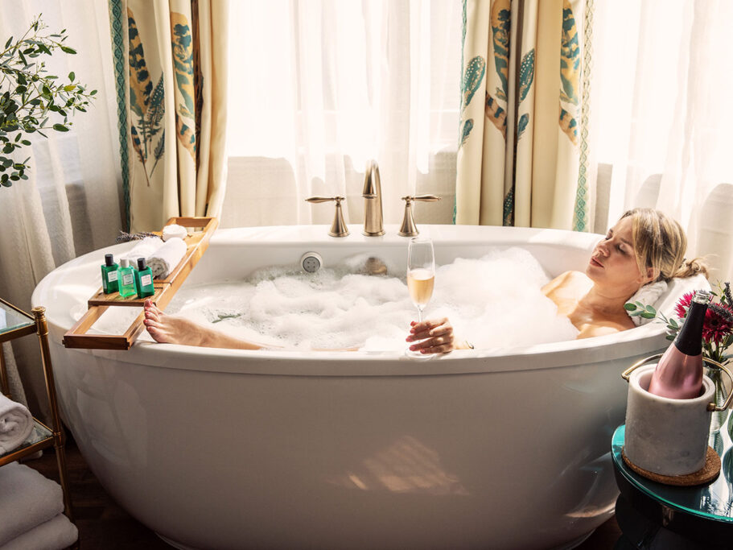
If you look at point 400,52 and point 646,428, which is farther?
point 400,52

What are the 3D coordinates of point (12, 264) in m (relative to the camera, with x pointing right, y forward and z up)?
(-1.07, 2.08, 0.03)

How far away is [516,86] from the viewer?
8.14 ft

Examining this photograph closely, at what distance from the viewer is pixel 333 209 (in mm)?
2587

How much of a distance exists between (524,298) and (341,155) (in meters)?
0.92

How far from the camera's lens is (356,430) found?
1.44 metres

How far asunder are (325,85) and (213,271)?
784 millimetres

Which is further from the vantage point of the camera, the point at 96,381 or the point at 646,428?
the point at 96,381

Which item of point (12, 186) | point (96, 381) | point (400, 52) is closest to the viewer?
point (96, 381)

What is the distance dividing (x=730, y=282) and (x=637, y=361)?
2.42ft

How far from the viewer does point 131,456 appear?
157cm

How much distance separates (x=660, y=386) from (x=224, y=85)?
1.67 meters

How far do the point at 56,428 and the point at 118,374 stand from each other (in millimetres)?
234

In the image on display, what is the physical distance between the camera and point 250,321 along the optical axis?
204 cm

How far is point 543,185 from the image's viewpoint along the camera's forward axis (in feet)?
8.28

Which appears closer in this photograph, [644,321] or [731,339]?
[731,339]

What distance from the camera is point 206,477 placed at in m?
1.52

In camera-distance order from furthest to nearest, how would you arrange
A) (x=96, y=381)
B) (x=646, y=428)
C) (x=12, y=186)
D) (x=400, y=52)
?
(x=400, y=52), (x=12, y=186), (x=96, y=381), (x=646, y=428)

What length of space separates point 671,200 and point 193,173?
1.55 m

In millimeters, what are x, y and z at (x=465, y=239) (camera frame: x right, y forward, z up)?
(321, 2230, 115)

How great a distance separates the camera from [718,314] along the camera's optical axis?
4.35 ft

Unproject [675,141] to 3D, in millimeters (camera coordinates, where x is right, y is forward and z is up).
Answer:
(944, 2095, 408)

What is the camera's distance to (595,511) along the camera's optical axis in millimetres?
1618
